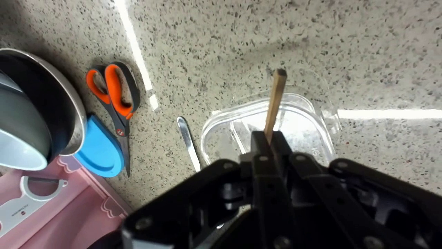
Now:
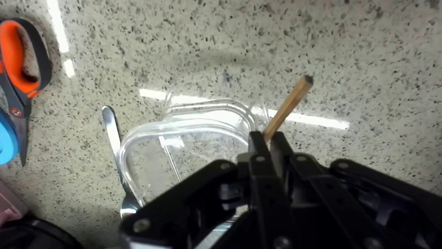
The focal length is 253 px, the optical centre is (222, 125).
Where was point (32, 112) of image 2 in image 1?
[130, 131]
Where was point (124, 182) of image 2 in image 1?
hidden
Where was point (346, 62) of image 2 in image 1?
[380, 32]
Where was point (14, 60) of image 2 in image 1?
[115, 92]
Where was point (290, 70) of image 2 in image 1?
[326, 52]
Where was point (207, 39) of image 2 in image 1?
[247, 43]
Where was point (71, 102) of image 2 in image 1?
[155, 118]
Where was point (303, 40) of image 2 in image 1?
[331, 22]
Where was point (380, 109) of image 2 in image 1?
[432, 70]
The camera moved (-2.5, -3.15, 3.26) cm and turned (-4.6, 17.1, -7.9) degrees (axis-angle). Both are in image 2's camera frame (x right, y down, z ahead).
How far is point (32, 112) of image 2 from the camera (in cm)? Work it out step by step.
In image 1: (130, 131)
Lens distortion: small
Corrected for the turn = (130, 131) rotated by (4.6, -17.1, 7.9) degrees = (32, 89)
Disparity in y = 89 - 112 = -23 px
Pixels from centre = 89 - 125 = -36 px
Depth = (focal length * move down - pixels from centre * move ahead) / disparity = (253 * (-3.15) - (-36) * 3.26) / (-23) = (-796.95 - (-117.36)) / (-23) = -679.59 / (-23) = 29.5 cm
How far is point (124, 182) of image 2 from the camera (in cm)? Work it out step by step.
In image 1: hidden, so can't triangulate
Depth by eye ~ 32.5 cm
